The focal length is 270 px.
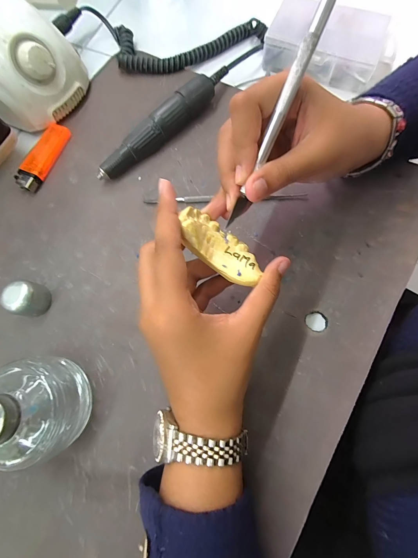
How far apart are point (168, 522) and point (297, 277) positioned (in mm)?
195

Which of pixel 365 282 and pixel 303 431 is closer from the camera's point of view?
pixel 303 431

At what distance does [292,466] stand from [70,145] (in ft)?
1.21

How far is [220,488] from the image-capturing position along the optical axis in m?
0.15

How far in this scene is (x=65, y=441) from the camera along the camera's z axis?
0.20 metres

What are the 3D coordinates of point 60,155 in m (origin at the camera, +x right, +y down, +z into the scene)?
(-0.160, -0.132, 0.290)

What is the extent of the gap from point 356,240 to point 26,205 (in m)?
0.33

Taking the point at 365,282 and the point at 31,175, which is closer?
the point at 365,282

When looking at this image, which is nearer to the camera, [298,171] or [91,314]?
[298,171]

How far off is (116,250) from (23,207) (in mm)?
110

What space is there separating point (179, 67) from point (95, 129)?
120 millimetres

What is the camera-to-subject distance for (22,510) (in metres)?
0.20

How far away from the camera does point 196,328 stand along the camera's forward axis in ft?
0.51

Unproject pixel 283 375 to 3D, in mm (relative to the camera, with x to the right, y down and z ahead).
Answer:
(61, 80, 223)

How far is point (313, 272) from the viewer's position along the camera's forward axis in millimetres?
245

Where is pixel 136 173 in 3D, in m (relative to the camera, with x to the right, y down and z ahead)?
(-0.076, -0.110, 0.281)

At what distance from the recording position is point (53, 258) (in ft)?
0.85

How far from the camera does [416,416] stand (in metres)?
0.18

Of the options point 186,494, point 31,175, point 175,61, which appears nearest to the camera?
point 186,494

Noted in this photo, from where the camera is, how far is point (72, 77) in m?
0.29

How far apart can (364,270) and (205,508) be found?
0.708 feet

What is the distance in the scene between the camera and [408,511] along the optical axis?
176 mm

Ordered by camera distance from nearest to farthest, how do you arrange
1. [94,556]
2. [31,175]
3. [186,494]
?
[186,494] < [94,556] < [31,175]
